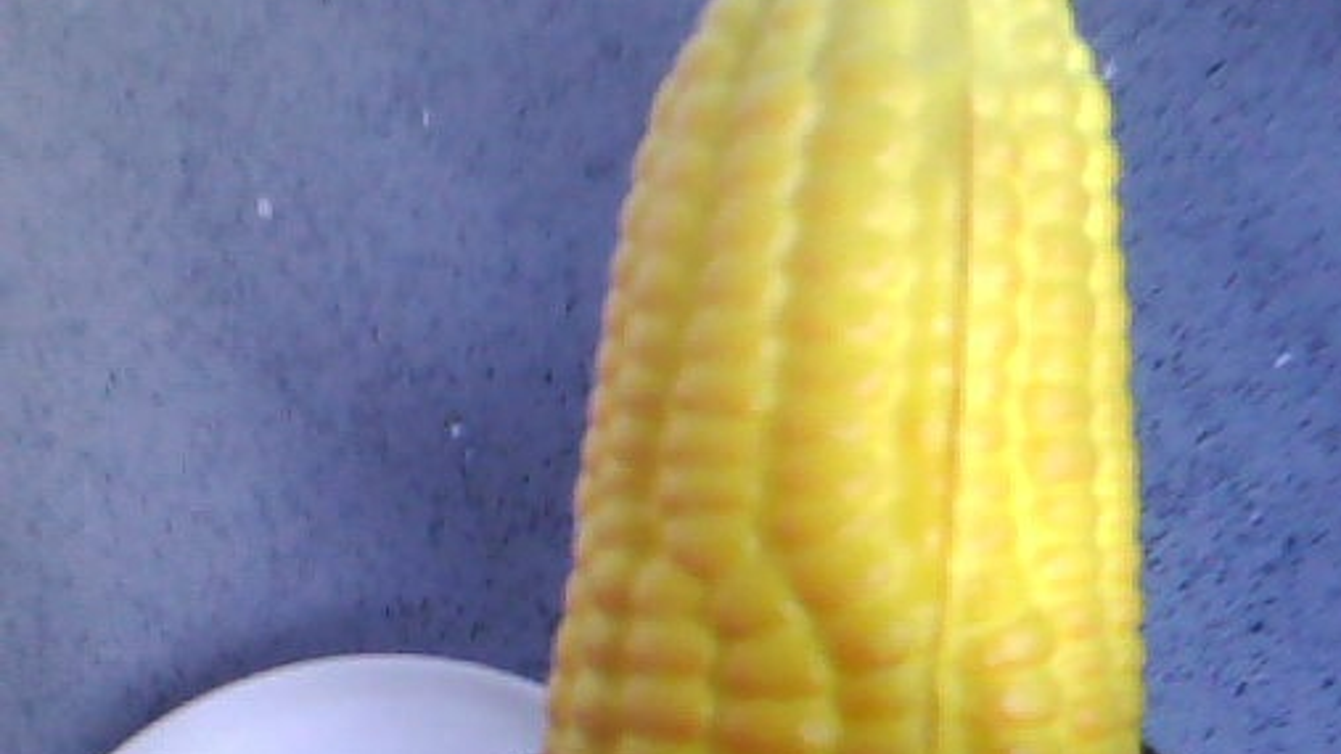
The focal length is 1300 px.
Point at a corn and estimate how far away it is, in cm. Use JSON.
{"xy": [842, 742], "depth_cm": 8.5}
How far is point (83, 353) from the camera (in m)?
0.338
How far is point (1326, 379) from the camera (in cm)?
28.6
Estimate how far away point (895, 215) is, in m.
0.088
